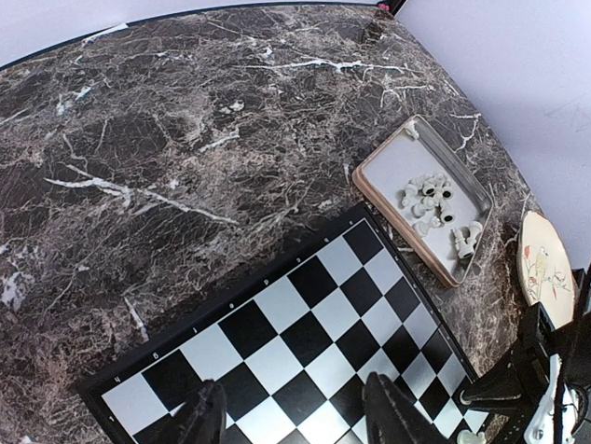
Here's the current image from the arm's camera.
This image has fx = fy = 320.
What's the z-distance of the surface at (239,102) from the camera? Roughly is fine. That's 12 in.
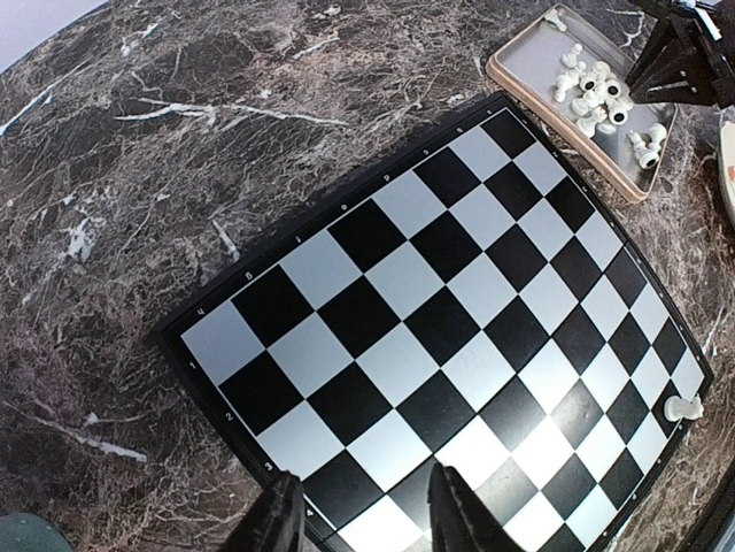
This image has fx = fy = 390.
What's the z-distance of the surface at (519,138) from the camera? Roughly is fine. That's 10 in.
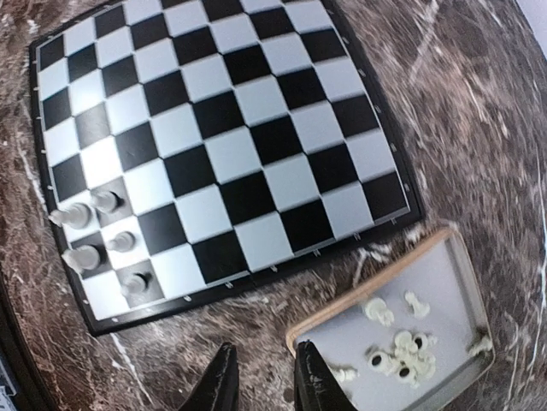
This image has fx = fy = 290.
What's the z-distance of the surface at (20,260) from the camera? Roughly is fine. That's 8 in.
